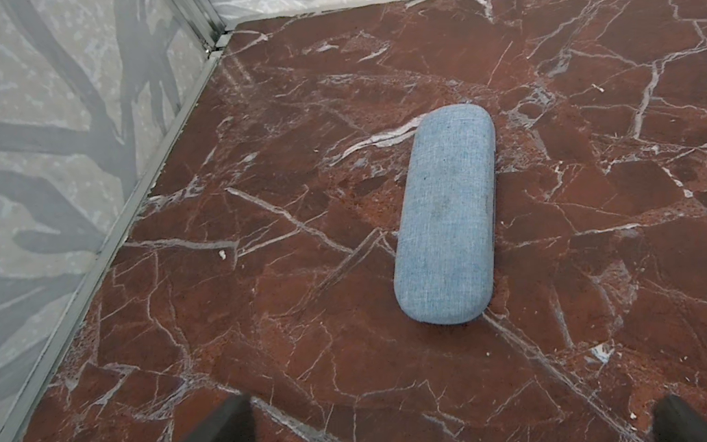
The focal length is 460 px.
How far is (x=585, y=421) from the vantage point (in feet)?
0.78

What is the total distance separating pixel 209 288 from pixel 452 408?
19.9 cm

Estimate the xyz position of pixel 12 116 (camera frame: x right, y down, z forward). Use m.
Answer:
(-0.273, -0.085, 0.450)

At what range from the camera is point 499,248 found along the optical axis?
0.31 meters

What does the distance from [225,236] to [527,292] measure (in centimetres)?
24.0

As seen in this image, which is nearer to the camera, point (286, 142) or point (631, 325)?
point (631, 325)

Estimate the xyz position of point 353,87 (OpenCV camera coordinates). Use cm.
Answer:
(0.3, -12.0, 44.3)

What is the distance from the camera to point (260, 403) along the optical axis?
0.32 metres

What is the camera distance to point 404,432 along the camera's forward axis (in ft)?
0.90

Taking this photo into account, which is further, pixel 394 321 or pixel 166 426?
pixel 166 426

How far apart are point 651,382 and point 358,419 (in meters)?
0.17

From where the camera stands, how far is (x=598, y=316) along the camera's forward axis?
260mm

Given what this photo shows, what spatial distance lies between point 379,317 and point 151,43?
0.43 m

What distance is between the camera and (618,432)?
0.23 m

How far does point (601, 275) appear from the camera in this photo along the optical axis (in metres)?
0.27

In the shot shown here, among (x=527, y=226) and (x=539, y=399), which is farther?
(x=527, y=226)

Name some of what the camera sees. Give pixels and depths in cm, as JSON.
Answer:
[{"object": "grey-blue case", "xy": [446, 216], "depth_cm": 29.0}]

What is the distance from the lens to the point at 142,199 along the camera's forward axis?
46.0 centimetres
